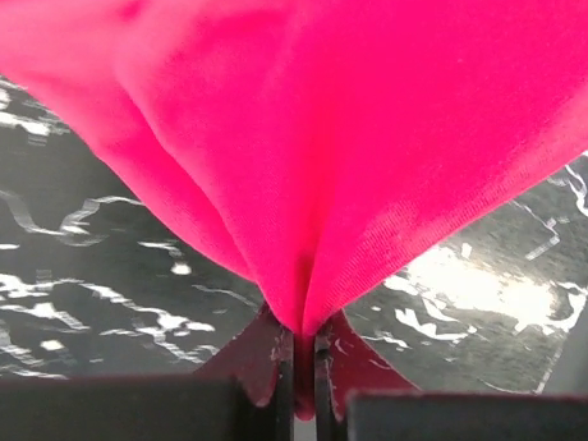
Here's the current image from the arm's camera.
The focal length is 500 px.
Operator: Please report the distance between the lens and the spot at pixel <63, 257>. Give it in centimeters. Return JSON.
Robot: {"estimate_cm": 26.2}
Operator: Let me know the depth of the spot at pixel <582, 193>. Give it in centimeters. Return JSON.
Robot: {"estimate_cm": 22.2}
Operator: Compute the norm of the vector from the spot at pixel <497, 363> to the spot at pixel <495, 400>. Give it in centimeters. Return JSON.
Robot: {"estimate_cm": 24.3}
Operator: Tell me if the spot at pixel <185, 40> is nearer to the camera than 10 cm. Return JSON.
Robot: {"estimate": false}
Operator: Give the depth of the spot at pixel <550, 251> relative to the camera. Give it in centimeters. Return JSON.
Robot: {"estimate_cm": 23.1}
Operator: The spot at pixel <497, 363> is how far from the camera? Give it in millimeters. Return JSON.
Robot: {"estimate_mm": 249}
